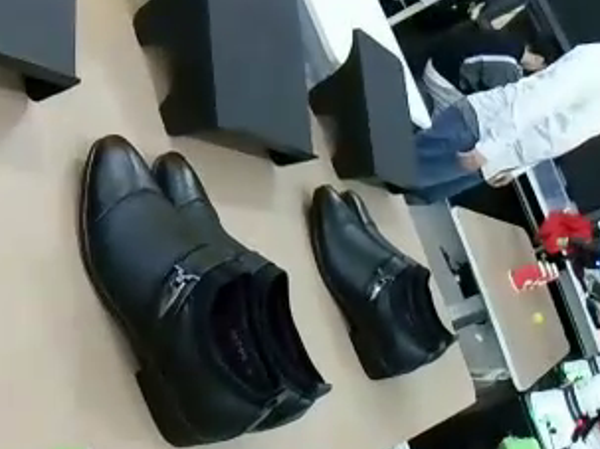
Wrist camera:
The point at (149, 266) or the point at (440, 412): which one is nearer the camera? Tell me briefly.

The point at (149, 266).

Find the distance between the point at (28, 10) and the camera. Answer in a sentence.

It's about 50.1 cm away.

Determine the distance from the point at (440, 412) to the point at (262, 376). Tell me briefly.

~60.6 cm

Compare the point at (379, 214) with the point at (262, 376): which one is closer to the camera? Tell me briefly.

the point at (262, 376)

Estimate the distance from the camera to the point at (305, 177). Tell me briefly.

Depth: 100.2 cm.

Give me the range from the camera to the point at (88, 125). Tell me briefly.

Maybe 63.1 cm.

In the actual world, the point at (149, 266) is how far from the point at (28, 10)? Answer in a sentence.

The distance is about 21.7 cm.

